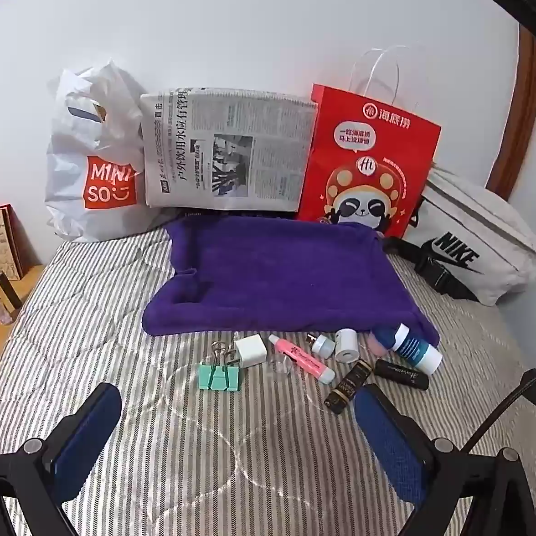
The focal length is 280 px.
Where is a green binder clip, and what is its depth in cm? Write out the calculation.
Location: (219, 376)
Opposite edges: (198, 366), (236, 366)
Size in the image = 236 − 198 = 38 px
True size ≈ 4.0 cm
Depth = focal length × true size ÷ size in the image = 280 × 4.0 ÷ 38 = 29.5 cm
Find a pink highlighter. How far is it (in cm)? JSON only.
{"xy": [325, 374], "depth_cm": 29.4}
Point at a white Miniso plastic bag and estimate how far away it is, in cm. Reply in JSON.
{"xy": [95, 185], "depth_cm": 35.4}
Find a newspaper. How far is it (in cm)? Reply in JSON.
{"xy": [216, 148], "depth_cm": 38.8}
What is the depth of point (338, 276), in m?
0.42
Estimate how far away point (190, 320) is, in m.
0.31
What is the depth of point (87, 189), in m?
0.36
